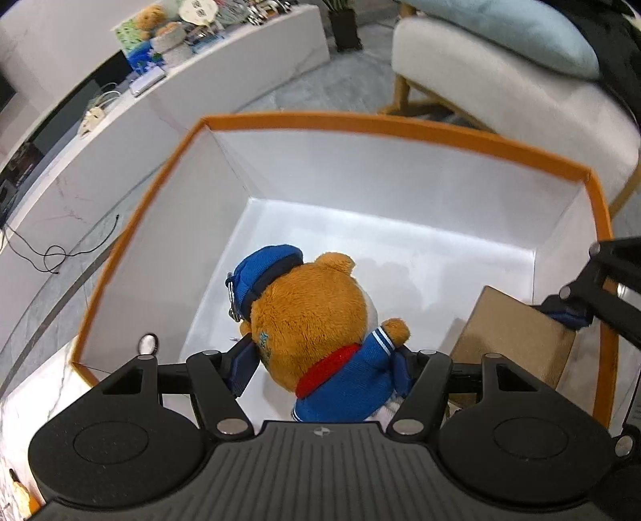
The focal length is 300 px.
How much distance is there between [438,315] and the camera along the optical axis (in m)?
0.212

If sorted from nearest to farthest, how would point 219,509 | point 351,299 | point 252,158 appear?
point 219,509, point 351,299, point 252,158

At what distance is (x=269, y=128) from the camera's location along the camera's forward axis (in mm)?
201

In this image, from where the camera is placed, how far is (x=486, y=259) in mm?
221

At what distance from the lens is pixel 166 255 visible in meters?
0.209

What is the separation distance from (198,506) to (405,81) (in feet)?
2.758

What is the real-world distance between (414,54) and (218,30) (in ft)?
2.707

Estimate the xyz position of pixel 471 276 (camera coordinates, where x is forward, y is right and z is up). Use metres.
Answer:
(0.218, 0.120, -0.006)

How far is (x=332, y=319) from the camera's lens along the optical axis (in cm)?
11.7

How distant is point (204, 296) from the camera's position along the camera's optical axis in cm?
25.6

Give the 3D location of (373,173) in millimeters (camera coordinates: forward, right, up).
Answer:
(212, 39, 70)

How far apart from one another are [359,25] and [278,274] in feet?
5.929

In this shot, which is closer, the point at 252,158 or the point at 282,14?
the point at 252,158

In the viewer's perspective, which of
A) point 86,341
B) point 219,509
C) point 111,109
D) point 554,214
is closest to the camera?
point 219,509

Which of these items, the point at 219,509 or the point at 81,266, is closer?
the point at 219,509

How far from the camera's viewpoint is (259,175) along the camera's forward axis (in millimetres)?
261

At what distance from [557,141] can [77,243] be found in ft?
5.058

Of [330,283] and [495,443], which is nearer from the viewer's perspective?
[495,443]

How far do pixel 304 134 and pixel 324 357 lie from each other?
0.505ft

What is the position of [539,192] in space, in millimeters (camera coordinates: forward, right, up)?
(158, 147, 51)

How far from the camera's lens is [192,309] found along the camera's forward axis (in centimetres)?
24.7

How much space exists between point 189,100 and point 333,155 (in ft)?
3.324

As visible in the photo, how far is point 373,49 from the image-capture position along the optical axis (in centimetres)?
113.5
